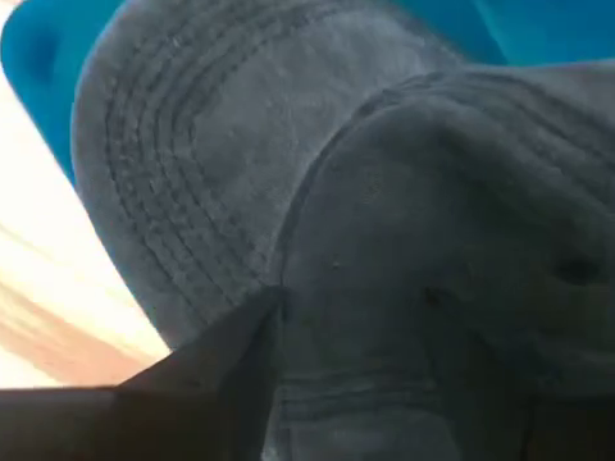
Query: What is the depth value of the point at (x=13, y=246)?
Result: 7.8 in
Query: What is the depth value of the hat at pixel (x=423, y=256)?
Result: 4.6 in
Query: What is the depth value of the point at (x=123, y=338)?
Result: 7.9 in
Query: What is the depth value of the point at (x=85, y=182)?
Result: 5.1 in
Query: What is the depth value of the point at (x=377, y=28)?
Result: 5.4 in
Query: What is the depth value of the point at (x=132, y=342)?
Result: 7.9 in
